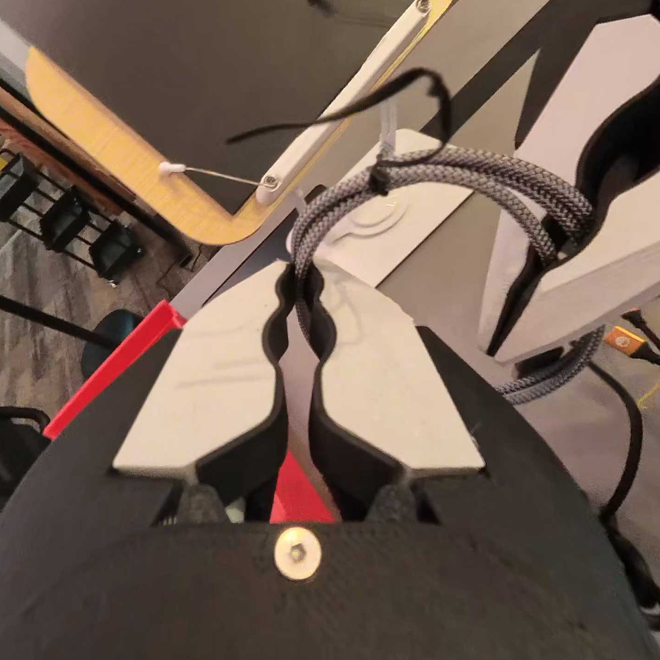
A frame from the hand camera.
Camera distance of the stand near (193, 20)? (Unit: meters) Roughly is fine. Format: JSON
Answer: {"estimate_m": 0.28}
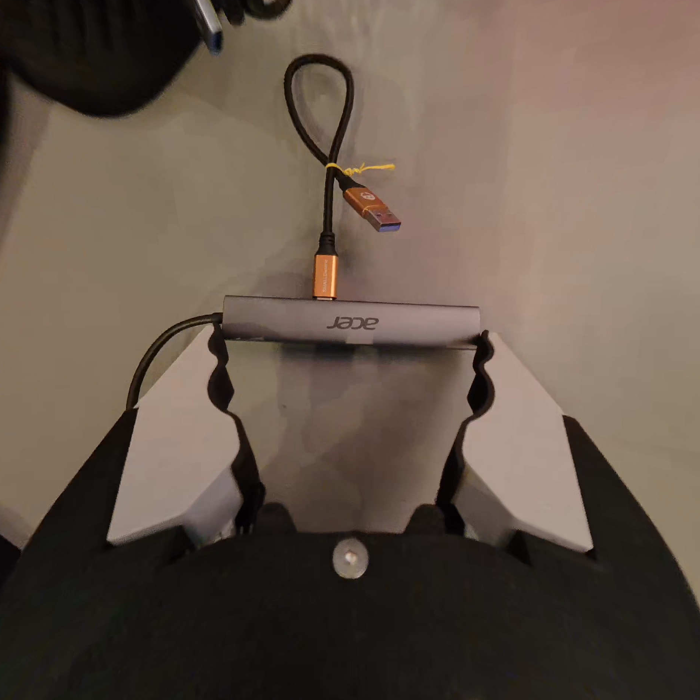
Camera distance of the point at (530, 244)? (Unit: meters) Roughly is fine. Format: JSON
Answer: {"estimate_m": 0.16}
